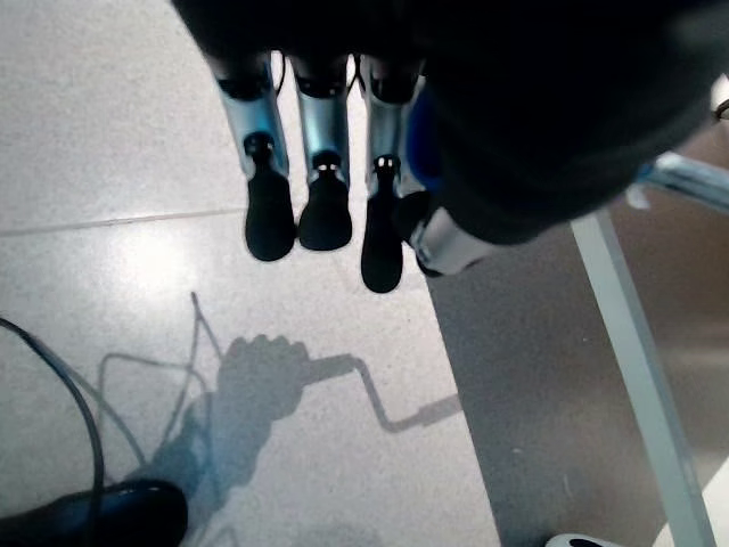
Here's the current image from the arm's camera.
[request] From the camera, how far is the spot at x=338, y=435 (cm)? Roughly is fine.
[reply] 40 cm
[request] Kindly provide the distance between the spot at x=311, y=452 and the spot at x=224, y=391. Answer in cm. Roughly is fine.
[reply] 11 cm
[request] From where the camera sits, does the spot at x=411, y=162 lie nearer than the spot at x=269, y=473? Reply YES or NO.
[reply] YES
[request] Camera distance of the spot at x=224, y=391 (cm)? Roughly is fine.
[reply] 36 cm
[request] Is the spot at x=346, y=352 in front of the spot at x=83, y=264, as seen from the camera? Reply YES or NO.
[reply] NO
